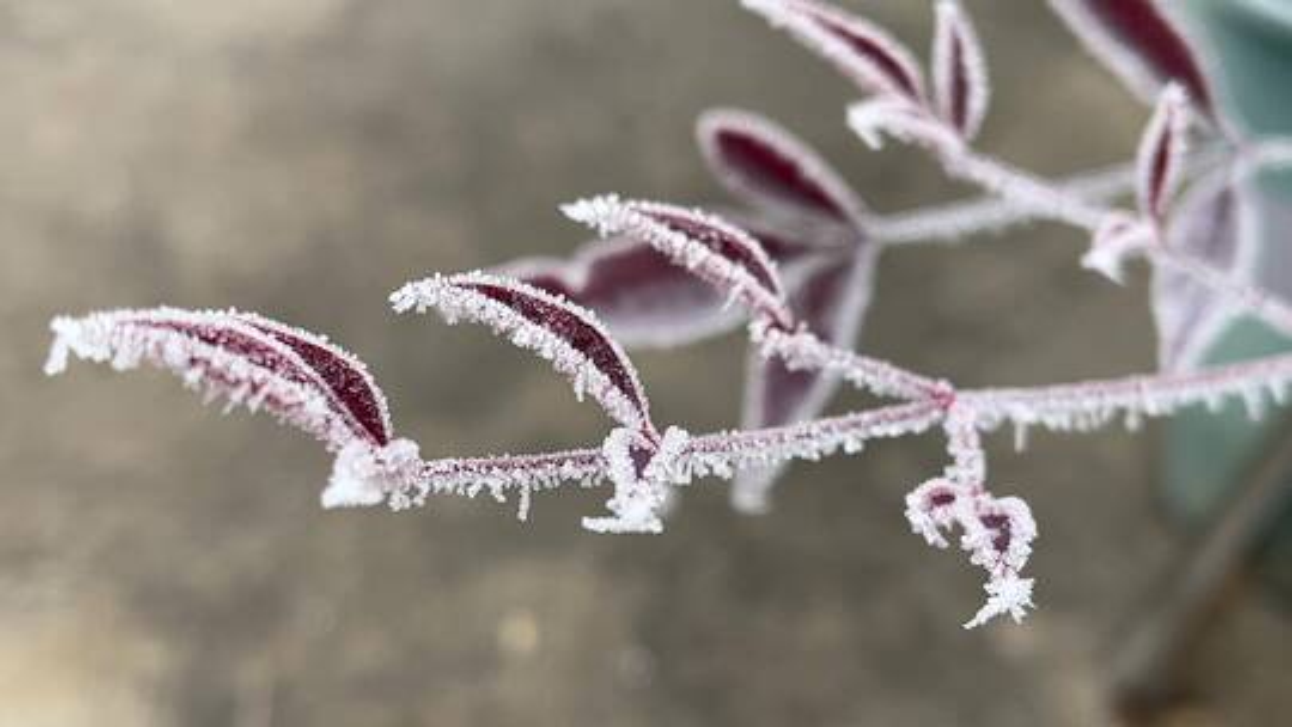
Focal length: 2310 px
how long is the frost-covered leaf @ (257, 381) 2.5cm
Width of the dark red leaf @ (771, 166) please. 0.7cm
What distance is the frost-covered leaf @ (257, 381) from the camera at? 14.9cm
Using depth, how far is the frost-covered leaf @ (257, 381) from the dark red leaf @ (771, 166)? 7.8cm
